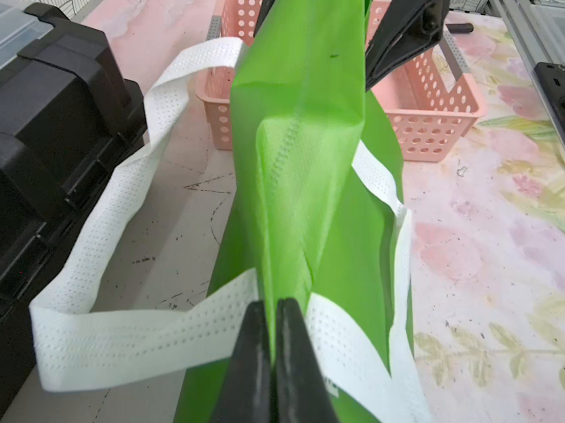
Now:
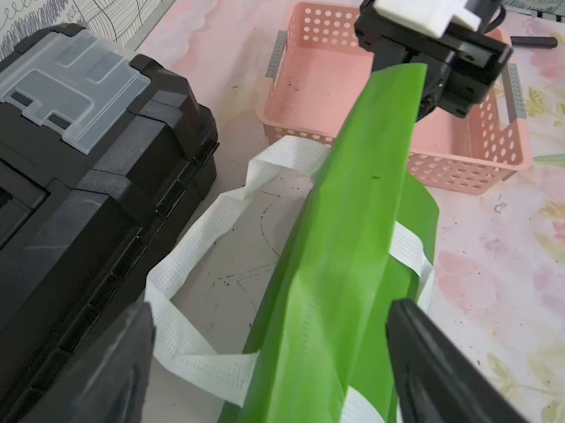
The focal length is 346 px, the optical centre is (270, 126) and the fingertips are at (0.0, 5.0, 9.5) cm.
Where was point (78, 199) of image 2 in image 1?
out of view
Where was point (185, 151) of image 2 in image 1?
[106, 121]
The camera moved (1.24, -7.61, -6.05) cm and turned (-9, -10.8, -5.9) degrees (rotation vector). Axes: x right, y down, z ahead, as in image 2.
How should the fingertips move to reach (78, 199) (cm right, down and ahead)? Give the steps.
Match in image 1: out of view, so can't triangulate
Depth ≈ 25.2 cm
Right of the camera ≈ -14.1 cm
Down from the camera ≈ 5.1 cm
Offset = (right, down, depth) - fingertips = (-14.1, 5.1, 25.2) - (0.0, 5.0, 9.5) = (-14.1, 0.1, 15.7) cm
Is that point where the fingertips would close? no
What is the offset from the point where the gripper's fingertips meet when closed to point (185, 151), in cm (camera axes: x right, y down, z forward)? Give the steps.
Match in image 1: (106, 121)
Lens distortion: small
Corrected for the turn = (106, 121) rotated by (9, 10.8, 5.9) degrees = (182, 55)
Shift in y = 55 - 151 = -96 px
Pixels from centre = 55 - 126 = -71 px
Depth = (focal length * move down - pixels from centre * move ahead) / shift = (346 * (-7.61) - (-71) * (-6.05)) / (-96) = (-2633.06 - 429.55) / (-96) = -3062.61 / (-96) = 31.9 cm
Right of the camera = (x - centre x) * depth / focal length = (185 - 270) * 31.9 / 346 = -7.8 cm
Down from the camera = (y - centre y) * depth / focal length = (151 - 126) * 31.9 / 346 = 2.3 cm
Offset = (right, down, depth) - fingertips = (-7.8, 2.3, 31.9) - (0.0, 5.0, 9.5) = (-7.8, -2.7, 22.4) cm
Is that point where the fingertips would close? no
